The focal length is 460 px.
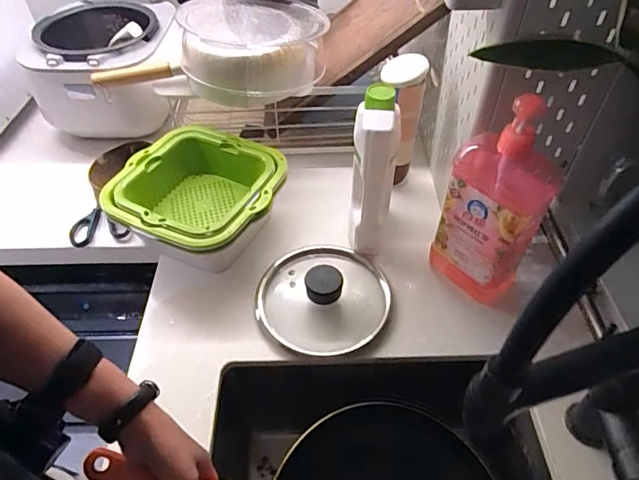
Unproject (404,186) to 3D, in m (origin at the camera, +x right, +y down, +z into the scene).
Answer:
(0.156, -0.098, 0.844)

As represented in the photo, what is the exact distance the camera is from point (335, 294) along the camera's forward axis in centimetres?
61.3

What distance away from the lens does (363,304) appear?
0.650m

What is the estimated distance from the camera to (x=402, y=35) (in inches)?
29.49

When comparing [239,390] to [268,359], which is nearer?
[268,359]

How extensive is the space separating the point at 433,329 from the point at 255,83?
45.1 centimetres

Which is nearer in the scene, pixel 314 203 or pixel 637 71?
pixel 637 71

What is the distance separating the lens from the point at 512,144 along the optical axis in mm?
499

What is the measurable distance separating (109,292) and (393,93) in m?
0.602

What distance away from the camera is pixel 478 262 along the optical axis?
1.973 feet

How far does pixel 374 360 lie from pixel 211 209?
1.142 ft

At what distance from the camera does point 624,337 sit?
36.4 cm

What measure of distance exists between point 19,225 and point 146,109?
14.09 inches

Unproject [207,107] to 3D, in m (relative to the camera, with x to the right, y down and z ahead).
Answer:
(-0.197, -0.233, 0.813)

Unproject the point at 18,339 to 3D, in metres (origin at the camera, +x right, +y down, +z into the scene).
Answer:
(-0.252, 0.083, 0.387)

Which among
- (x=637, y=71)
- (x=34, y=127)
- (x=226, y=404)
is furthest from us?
(x=34, y=127)

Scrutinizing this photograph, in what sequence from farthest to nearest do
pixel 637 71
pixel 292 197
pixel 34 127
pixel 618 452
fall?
1. pixel 34 127
2. pixel 292 197
3. pixel 637 71
4. pixel 618 452

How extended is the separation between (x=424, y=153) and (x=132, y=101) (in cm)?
55.1

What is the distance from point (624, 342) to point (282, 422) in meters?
0.529

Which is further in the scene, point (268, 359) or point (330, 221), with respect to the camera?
point (330, 221)

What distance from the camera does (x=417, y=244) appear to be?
726 millimetres

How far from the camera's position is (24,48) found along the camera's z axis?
840 millimetres

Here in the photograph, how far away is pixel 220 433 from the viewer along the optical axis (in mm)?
745
